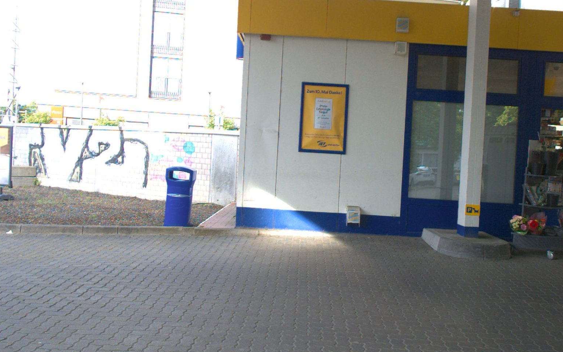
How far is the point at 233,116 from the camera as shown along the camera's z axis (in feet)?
132

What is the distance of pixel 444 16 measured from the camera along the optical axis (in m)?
9.04

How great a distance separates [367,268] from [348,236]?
1954 millimetres

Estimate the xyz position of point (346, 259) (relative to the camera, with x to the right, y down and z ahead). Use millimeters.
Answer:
(836, 1012, 7540)

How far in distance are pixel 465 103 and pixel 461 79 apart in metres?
0.37

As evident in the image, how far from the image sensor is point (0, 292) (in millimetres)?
5997

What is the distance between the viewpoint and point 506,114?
30.2ft

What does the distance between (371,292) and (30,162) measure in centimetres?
1568

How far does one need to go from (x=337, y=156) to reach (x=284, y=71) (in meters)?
1.52

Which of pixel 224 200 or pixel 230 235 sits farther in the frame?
pixel 224 200

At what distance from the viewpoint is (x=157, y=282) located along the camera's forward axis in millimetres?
6496

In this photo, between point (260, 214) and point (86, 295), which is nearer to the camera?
point (86, 295)

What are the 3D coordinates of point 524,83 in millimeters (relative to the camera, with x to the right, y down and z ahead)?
(3815, -1381, 9139)

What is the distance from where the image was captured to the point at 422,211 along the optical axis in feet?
30.2

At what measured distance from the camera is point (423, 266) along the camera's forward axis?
7.32m

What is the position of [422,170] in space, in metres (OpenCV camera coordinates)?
(2.23, -0.09, 9.27)

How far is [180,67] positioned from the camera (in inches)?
1568

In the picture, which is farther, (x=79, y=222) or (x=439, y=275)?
(x=79, y=222)

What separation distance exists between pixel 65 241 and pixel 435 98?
600 centimetres

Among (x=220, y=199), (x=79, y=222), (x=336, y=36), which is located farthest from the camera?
(x=220, y=199)

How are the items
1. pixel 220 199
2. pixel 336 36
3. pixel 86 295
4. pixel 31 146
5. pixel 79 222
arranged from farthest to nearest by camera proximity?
pixel 31 146
pixel 220 199
pixel 79 222
pixel 336 36
pixel 86 295

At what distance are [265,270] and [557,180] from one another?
481 centimetres

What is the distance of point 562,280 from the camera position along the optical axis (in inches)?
270
